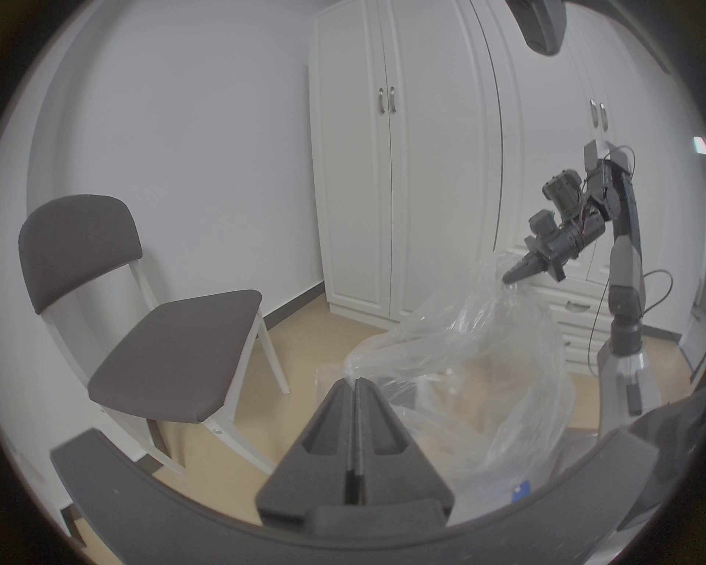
[request] Please estimate how far the spot at (334, 289) lies from the spot at (431, 223). (Unit: centimeters)
[reply] I get 62.7 centimeters.
[request] Can you tell how far the spot at (301, 207) is from the camera, in centimeters?
[reply] 108.0 centimeters.
[request] depth of the spot at (334, 289) relative to the spot at (386, 209), how much more
(Unit: centimeters)
[reply] The spot at (334, 289) is farther by 33.6 centimeters.
[request] what is distance between the spot at (301, 207) and the spot at (267, 324)
(Unit: centimeters)
[reply] 71.8 centimeters
